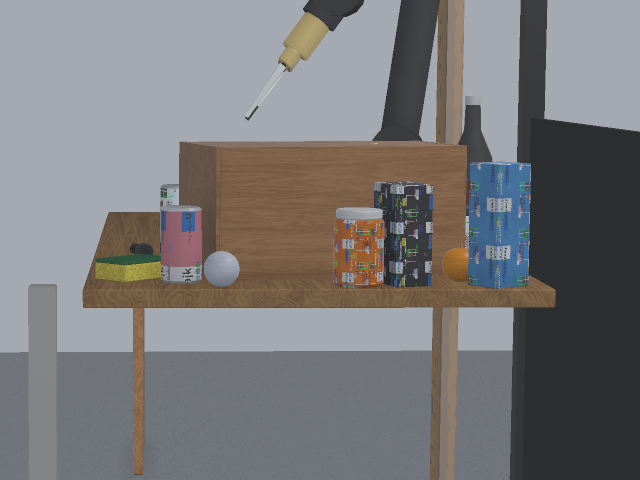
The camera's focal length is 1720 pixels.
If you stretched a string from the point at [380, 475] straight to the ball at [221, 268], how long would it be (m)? Just about 2.64 meters.
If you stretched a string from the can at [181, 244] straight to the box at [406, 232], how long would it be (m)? Just about 0.36 meters.
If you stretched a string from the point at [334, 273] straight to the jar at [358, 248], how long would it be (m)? Just about 0.06 meters.
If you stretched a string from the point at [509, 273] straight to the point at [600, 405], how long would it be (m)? Just about 0.88 meters.
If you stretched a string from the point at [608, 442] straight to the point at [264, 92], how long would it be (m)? Just about 0.99 meters.
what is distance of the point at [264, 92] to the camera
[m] Looks like 3.35 meters.
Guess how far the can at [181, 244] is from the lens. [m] It's about 2.77 meters away.
